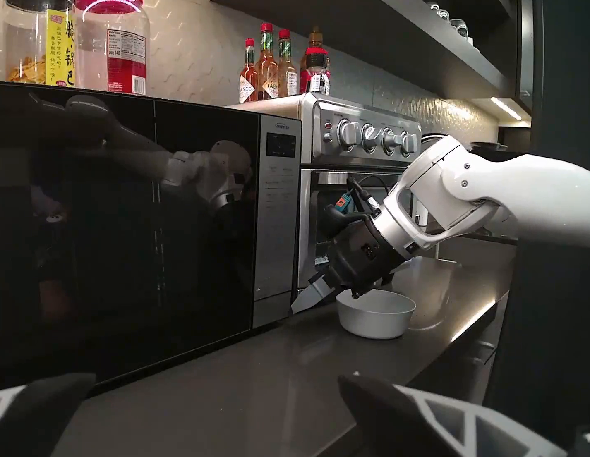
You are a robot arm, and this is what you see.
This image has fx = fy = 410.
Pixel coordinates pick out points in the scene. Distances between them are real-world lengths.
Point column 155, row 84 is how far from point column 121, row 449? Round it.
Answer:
29 in.
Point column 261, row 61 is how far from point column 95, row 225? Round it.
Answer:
24 in.
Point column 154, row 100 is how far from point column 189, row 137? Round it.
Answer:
2 in.
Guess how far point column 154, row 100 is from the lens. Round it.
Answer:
16 in.
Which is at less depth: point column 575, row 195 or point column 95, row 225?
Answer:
Point column 95, row 225.
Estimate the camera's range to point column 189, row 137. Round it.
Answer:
17 in.
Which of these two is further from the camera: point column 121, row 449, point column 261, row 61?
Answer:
Point column 261, row 61.
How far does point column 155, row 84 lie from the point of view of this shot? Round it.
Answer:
32 in.
